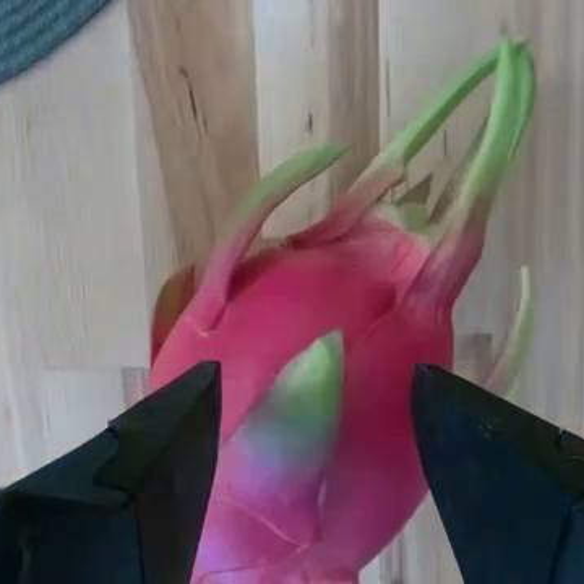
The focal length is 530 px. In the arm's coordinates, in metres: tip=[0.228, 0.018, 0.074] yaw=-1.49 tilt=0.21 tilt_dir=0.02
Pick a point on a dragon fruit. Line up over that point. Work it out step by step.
Dragon fruit: at (315, 310)
Going straight down, the gripper lands at: (323, 380)
Error right in the picture ≈ -0.001 m
Error up in the picture ≈ 0.013 m
Picture right, in the arm's axes = (cos(yaw), sin(yaw)) = (cos(-1.49), sin(-1.49)) = (0.081, -0.997)
Picture up, in the arm's axes = (-sin(yaw), cos(yaw)) = (0.997, 0.081)
Move = error right × picture right + error up × picture up = -0.001 × (0.081, -0.997) + 0.013 × (0.997, 0.081) = (0.013, 0.002) m
Target = tip + move = (0.228, 0.018) + (0.013, 0.002) = (0.241, 0.020) m
Length of the move = √(0.013² + 0.002²) = 0.013 m
Lined up to begin with (within 0.02 m)? 0.013 < 0.02, so yes
